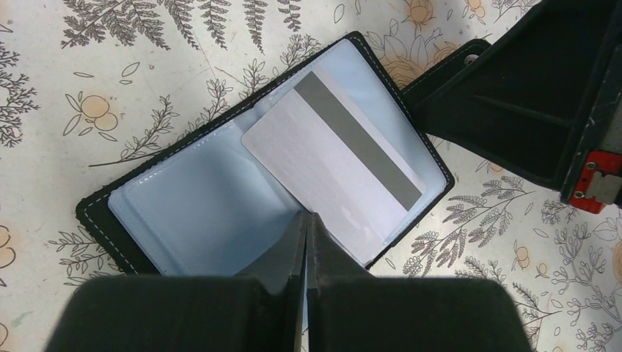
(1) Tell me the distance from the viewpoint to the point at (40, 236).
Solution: about 12.2 cm
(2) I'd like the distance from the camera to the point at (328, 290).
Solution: about 3.4 cm
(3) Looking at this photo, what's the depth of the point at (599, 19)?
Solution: about 9.7 cm
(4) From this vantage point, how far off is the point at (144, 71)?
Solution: about 13.9 cm
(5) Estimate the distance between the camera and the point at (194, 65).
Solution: about 14.6 cm
